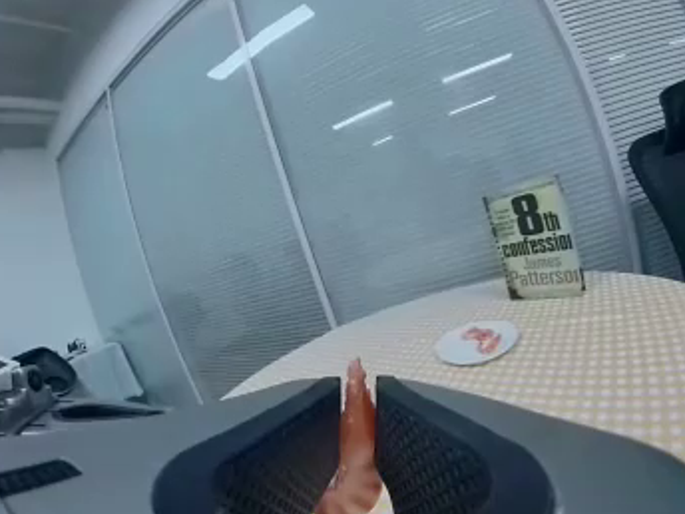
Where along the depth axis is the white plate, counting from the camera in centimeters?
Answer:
The depth is 53.6 centimetres.
